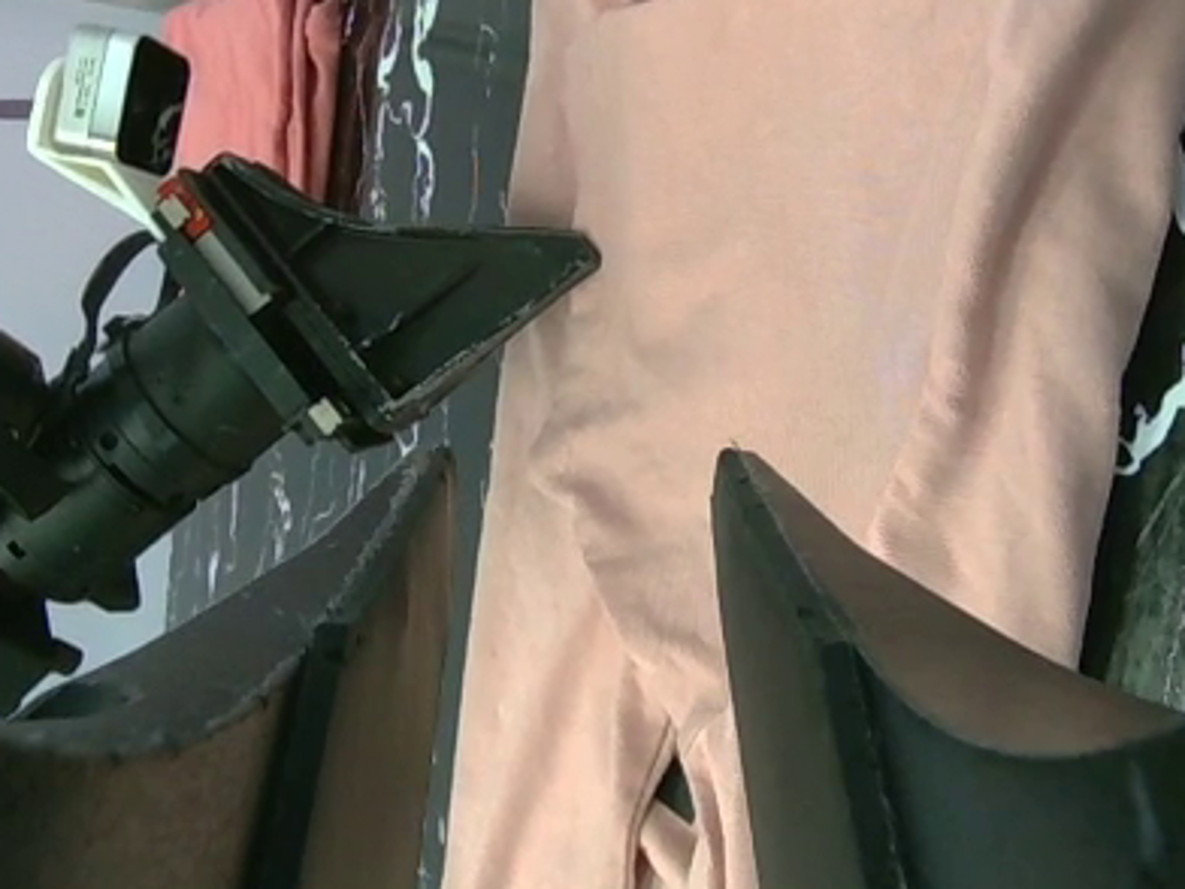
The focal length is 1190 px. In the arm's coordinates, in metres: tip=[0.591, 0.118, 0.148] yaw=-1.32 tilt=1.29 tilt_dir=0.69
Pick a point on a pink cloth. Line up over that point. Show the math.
Pink cloth: pixel (869, 43)
Where the gripper would land: (1176, 486)
Offset right in the image ≈ -0.057 m
Offset up in the image ≈ 0.105 m
Image right, in the arm's axes = (cos(yaw), sin(yaw)) = (cos(-1.32), sin(-1.32)) = (0.248, -0.969)
Image up, in the arm's axes = (-sin(yaw), cos(yaw)) = (0.969, 0.248)
Move = offset right · image right + offset up · image up = -0.057 · (0.248, -0.969) + 0.105 · (0.969, 0.248) = (0.088, 0.081) m
Target = tip + move = (0.591, 0.118) + (0.088, 0.081) = (0.679, 0.199) m
Length of the move = √(0.088² + 0.081²) = 0.120 m
Lined up to begin with (within 0.02 m)? 0.120 ≥ 0.02, so no
